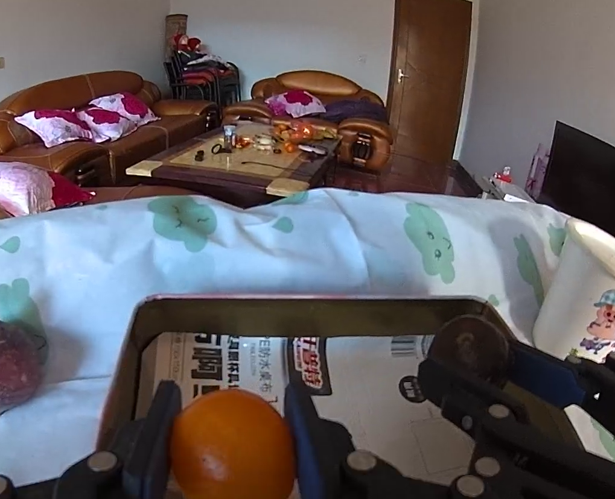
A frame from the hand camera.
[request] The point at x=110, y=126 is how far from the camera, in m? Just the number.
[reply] 2.17
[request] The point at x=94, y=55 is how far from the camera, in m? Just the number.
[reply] 2.64
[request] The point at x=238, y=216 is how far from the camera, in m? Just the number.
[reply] 0.23
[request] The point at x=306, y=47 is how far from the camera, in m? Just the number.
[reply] 3.79
